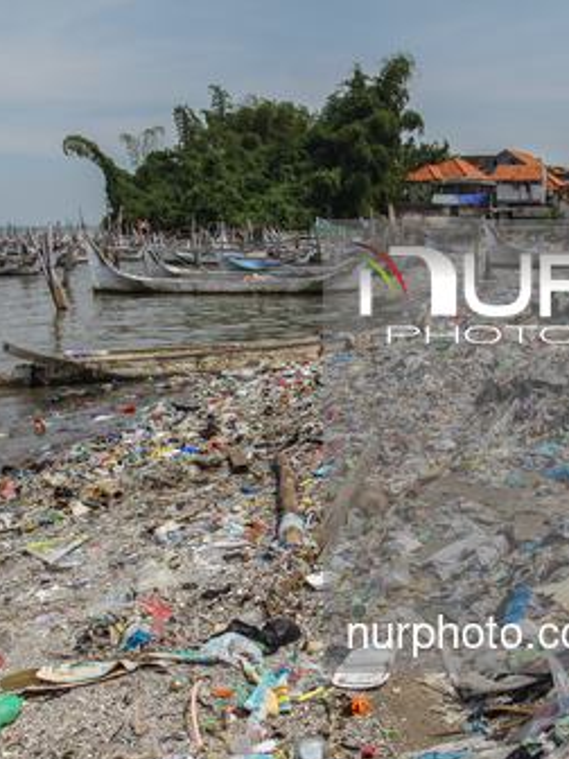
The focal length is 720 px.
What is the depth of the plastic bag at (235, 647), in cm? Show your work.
Opposite edges: (199, 648), (262, 648)
Real size ≈ 30.4 cm
Apparent size = 262 - 199 = 63 px
Depth = focal length * real size / apparent size = 720 * 30.4 / 63 = 347.4 cm
